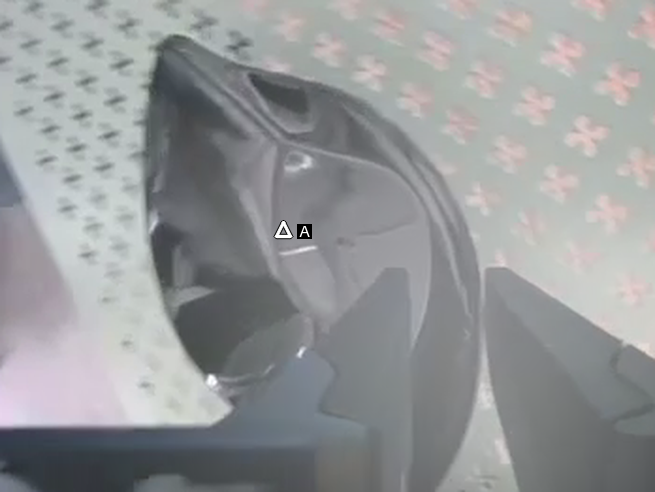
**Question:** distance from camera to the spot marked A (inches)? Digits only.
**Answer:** 5.1

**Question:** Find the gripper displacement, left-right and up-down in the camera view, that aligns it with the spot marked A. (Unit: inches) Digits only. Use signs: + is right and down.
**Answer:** [-1.4, -0.2]

